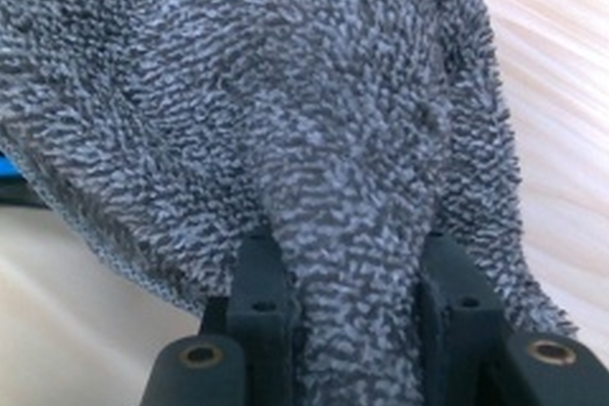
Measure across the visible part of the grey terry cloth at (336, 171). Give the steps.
True size ≈ 9.3 cm
Edge pixels: (155, 291), (496, 66)
Size in the image = √((496 - 155)² + (291 - 66)²) = 409 px
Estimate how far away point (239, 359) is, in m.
0.068
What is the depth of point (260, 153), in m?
0.103
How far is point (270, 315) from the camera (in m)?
0.072
